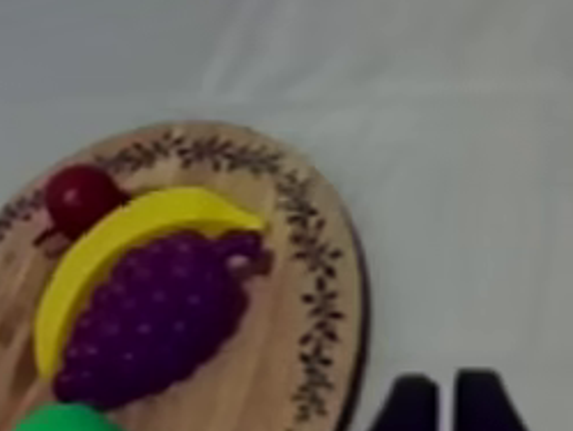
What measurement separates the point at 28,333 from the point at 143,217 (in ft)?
0.345

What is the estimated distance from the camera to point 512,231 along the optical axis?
41.8 centimetres

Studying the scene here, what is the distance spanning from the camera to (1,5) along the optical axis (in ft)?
2.398

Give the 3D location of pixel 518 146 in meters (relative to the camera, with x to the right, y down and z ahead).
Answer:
(0.118, -0.035, 0.446)

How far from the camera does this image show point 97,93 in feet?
1.982

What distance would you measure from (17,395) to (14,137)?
20.5 cm

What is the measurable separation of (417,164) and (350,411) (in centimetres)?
14.0

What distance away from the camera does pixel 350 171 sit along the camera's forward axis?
1.567 feet

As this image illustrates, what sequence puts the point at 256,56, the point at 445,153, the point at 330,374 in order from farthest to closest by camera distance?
the point at 256,56, the point at 445,153, the point at 330,374

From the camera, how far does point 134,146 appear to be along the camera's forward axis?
0.543 metres

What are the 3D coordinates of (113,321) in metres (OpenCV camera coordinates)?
(-0.083, 0.050, 0.419)

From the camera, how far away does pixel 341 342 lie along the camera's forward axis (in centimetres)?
40.5

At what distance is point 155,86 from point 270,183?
14.6cm

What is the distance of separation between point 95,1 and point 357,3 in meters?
0.230

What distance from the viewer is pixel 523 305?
39.4 cm

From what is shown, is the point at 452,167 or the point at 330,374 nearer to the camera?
the point at 330,374

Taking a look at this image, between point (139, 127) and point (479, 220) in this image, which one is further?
point (139, 127)

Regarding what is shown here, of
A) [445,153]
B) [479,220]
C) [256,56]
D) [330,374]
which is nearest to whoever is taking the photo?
[330,374]

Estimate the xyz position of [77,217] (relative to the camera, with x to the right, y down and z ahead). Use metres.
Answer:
(-0.118, 0.002, 0.495)

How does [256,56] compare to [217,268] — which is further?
[256,56]

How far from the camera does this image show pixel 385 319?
418 mm

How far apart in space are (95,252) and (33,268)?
0.259 ft

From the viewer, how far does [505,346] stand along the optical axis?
386 millimetres
